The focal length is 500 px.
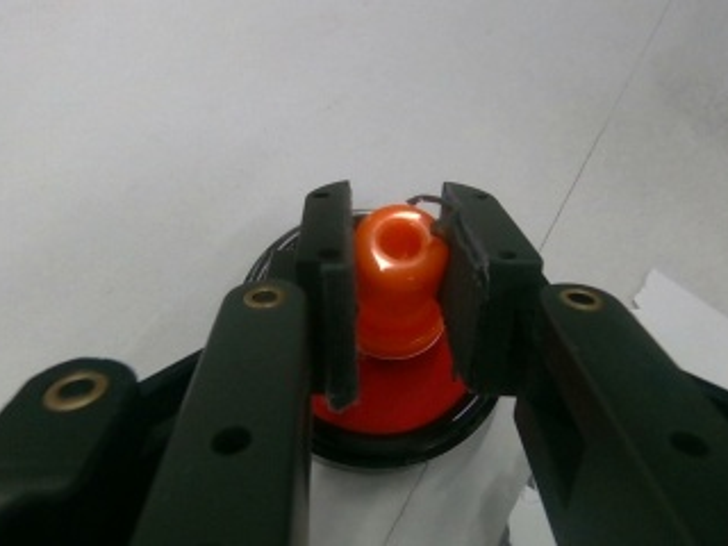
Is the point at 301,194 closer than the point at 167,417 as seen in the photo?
No

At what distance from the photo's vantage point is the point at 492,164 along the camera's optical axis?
0.17 meters

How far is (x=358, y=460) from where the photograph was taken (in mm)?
105

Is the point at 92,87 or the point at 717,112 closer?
the point at 92,87

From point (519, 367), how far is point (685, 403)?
28mm

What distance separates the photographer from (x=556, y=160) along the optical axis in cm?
17.3

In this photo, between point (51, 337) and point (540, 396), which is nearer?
point (540, 396)

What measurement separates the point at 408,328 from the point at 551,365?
0.04 meters

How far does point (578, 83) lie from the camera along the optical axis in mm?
196

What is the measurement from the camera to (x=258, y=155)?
16.1 cm

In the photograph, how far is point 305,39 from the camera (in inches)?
7.62

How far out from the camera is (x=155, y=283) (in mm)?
135

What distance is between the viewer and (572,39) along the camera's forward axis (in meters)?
0.21

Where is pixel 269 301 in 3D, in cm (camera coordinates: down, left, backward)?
(0.4, 1.4, -7.4)

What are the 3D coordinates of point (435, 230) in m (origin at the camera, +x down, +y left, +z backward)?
(-0.008, -0.014, -0.099)

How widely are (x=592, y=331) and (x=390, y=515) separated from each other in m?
0.07

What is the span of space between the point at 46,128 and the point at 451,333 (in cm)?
14.8

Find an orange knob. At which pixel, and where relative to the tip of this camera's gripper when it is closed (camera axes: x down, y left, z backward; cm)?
[401,258], offset (0.2, -0.3, 0.8)
